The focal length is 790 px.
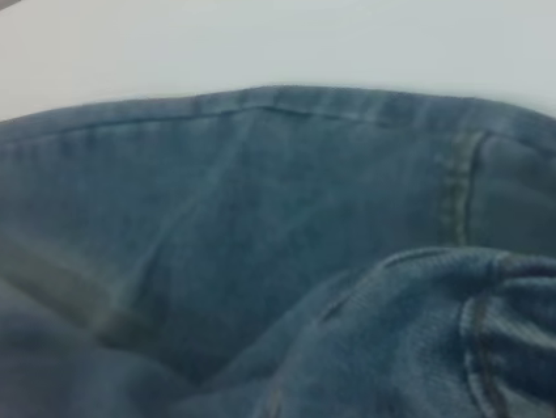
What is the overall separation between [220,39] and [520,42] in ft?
0.555

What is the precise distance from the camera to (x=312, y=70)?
0.365 m

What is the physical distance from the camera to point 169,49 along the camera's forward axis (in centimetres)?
43.7

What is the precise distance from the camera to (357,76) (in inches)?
13.68

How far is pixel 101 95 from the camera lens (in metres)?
0.466

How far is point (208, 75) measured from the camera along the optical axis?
0.410 m

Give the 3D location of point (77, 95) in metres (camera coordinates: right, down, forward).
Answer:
(-0.117, -0.067, 0.480)

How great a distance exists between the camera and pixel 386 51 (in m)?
0.339

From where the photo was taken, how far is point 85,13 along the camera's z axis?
19.73 inches

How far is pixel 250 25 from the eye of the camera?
15.78 inches

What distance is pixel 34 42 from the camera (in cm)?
52.7

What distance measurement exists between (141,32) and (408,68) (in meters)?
0.188

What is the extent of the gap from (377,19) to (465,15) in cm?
4.4

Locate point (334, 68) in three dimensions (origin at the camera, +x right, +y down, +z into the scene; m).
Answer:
(0.025, -0.063, 0.357)

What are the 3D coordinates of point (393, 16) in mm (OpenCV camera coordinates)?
(50, -83, 342)
